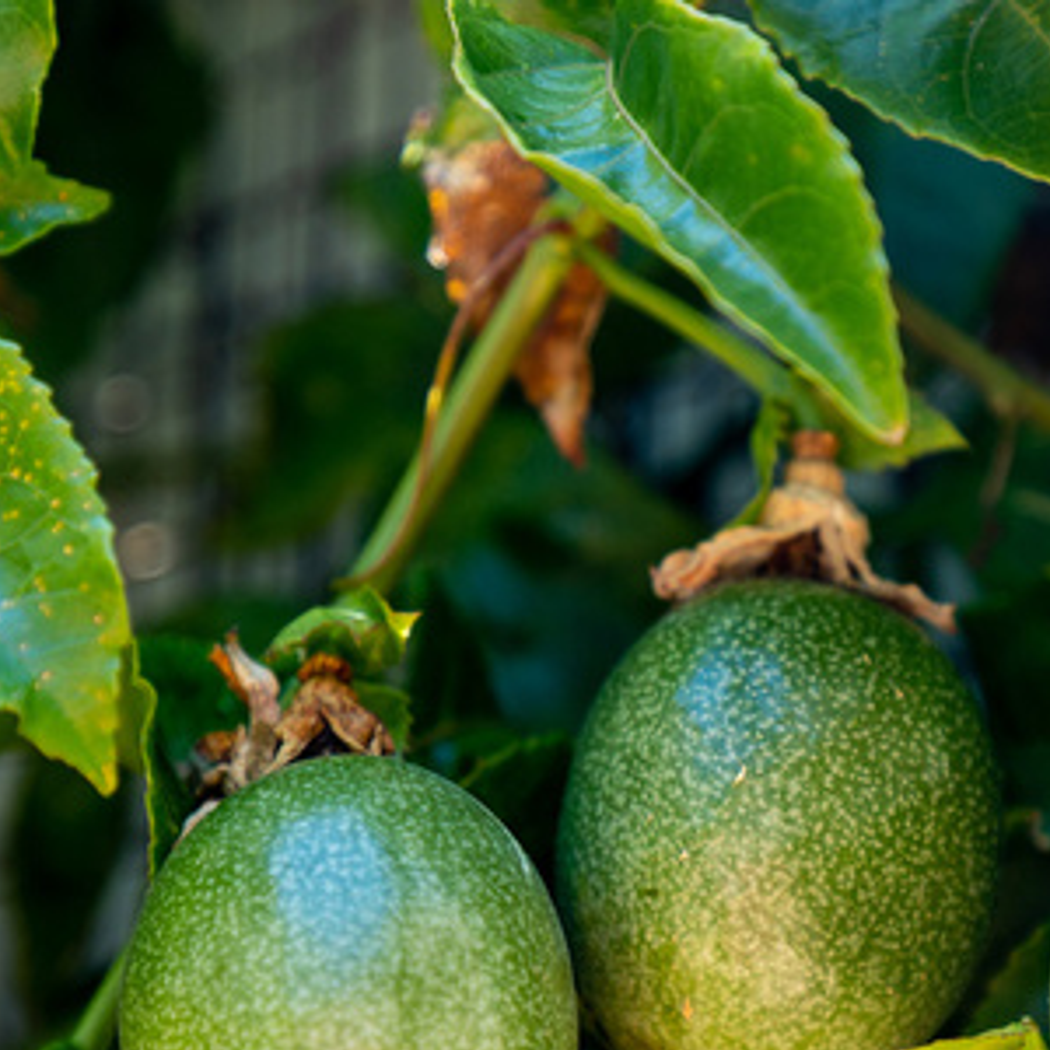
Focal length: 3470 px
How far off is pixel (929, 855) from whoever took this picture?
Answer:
around 16.1 inches
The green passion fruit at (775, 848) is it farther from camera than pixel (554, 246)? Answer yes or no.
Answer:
no
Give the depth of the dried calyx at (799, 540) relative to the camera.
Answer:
around 17.3 inches
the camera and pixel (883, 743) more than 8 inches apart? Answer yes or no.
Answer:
yes
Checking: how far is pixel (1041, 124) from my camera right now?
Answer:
around 15.5 inches
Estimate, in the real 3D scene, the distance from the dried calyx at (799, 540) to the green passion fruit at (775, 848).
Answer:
around 2.2 inches
